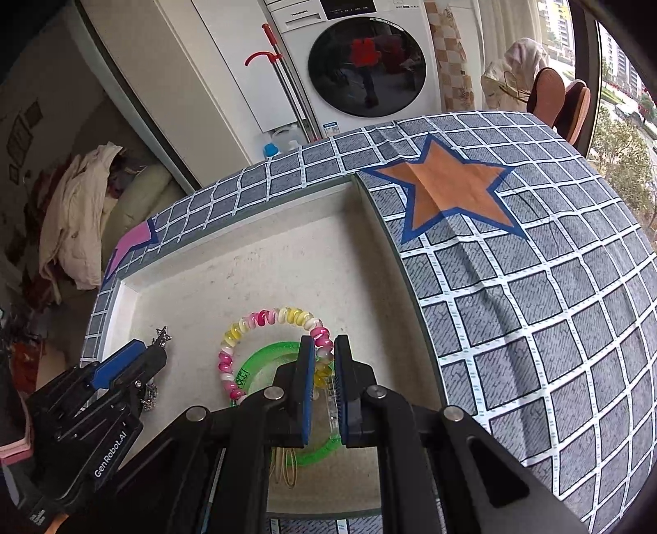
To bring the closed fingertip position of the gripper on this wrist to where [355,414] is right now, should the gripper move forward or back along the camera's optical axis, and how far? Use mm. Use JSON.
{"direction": "back", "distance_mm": 62}

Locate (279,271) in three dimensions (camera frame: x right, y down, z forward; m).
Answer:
(-0.033, -0.007, 0.197)

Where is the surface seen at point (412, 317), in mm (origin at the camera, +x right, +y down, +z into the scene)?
(46, 19, 123)

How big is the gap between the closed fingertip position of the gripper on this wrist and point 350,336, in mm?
29

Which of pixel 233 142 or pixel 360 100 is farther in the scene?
pixel 360 100

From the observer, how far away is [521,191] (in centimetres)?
16.5

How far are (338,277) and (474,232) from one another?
0.360 ft

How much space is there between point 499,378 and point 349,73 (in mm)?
1119

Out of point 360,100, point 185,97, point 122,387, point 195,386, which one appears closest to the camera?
point 122,387

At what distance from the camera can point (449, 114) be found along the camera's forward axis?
0.25 metres

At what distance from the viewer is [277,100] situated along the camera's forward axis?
0.92m

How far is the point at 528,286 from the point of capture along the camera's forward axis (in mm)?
129

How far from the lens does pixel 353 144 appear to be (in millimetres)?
267

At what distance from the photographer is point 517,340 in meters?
0.11

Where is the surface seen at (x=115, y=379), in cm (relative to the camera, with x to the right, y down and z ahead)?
(-13.4, 6.4, 11.3)

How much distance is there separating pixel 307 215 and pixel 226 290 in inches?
3.68

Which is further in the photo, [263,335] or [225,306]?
[225,306]

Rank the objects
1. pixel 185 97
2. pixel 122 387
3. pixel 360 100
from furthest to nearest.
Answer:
pixel 360 100 > pixel 185 97 > pixel 122 387

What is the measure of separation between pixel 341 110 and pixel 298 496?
3.944 feet

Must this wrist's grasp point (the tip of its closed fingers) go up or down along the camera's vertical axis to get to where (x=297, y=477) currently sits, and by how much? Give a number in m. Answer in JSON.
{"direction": "down", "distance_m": 0.078}

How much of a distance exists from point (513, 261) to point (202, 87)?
94.2 centimetres

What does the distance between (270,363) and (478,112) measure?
0.39 meters

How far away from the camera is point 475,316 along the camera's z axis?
0.438 ft

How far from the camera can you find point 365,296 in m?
0.16

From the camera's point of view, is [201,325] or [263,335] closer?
[263,335]

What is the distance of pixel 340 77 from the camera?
31.03 inches

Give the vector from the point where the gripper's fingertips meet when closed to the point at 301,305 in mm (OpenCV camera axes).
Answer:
(-15, -19, 45)
